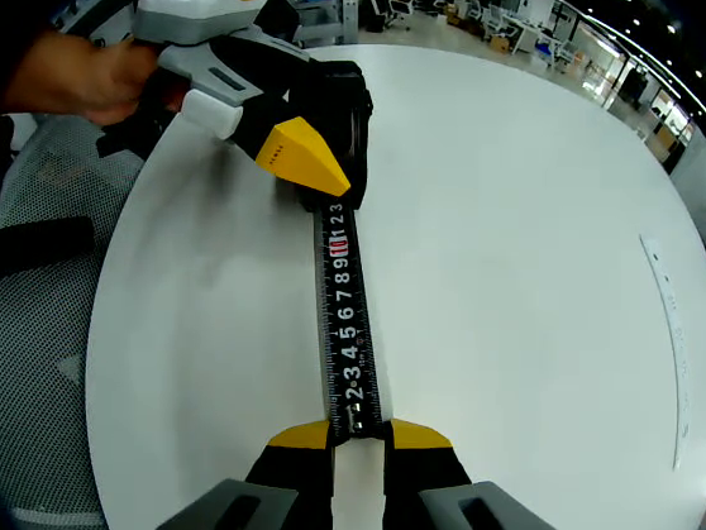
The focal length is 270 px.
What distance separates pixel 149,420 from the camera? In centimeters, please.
11.5cm
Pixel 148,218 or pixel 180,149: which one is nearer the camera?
Pixel 148,218
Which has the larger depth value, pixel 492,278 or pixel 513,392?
Pixel 492,278
